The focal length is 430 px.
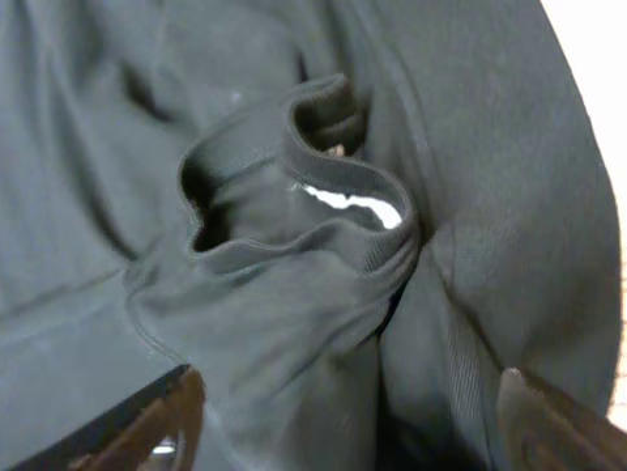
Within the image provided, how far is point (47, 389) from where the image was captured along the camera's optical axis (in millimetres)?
254

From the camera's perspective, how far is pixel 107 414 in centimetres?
7.2

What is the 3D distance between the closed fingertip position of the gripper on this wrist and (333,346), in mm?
74

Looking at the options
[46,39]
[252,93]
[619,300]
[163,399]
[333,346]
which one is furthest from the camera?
[46,39]

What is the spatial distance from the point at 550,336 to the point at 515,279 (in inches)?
0.91

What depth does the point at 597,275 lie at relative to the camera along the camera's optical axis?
0.449 ft

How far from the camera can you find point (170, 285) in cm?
20.6

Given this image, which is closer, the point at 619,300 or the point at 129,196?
the point at 619,300

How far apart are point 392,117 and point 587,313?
102 mm

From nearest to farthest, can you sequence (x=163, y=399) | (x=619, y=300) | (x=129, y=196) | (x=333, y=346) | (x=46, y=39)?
(x=163, y=399)
(x=619, y=300)
(x=333, y=346)
(x=129, y=196)
(x=46, y=39)

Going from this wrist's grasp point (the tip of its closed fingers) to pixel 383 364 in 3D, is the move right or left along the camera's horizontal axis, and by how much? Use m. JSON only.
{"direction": "right", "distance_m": 0.020}

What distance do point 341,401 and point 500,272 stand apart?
7.7cm

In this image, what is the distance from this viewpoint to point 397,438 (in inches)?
6.35

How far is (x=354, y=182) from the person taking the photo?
16.7 centimetres

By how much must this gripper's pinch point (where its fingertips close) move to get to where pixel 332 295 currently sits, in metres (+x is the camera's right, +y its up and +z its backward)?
(0.000, 0.011, -0.073)

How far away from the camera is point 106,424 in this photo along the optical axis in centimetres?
6.8

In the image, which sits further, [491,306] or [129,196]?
[129,196]

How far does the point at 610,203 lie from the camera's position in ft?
0.45

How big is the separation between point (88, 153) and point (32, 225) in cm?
6.2

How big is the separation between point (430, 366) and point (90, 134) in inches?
8.19

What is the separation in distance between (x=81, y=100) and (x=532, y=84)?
223 mm

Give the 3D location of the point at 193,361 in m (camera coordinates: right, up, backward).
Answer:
(-0.054, -0.057, -0.198)

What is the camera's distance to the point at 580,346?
139 mm

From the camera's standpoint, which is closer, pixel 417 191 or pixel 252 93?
pixel 417 191

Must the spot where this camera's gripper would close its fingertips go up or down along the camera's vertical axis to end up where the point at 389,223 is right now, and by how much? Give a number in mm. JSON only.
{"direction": "up", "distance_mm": 39}

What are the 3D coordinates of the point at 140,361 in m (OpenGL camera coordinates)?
(-0.087, -0.064, -0.221)

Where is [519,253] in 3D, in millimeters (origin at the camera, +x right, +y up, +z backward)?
(74, -6, -146)
